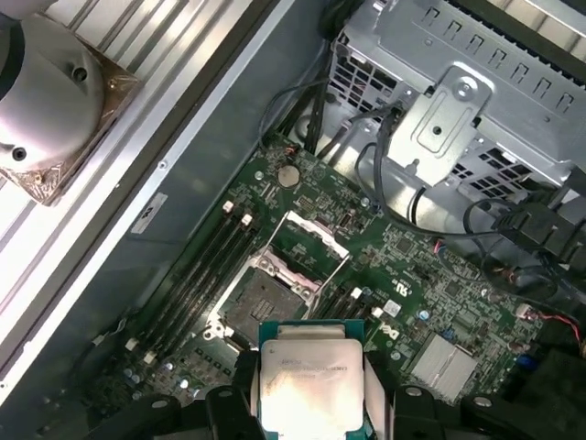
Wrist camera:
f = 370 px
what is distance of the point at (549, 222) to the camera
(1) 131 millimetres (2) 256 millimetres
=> 2
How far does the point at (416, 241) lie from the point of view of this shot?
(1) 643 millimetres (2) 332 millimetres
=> 2
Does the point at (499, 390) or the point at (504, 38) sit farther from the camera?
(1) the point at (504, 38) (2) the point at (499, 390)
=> 2
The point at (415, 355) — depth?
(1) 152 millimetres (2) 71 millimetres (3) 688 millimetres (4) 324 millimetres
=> 4
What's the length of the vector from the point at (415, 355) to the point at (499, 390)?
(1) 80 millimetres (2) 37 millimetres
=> 1
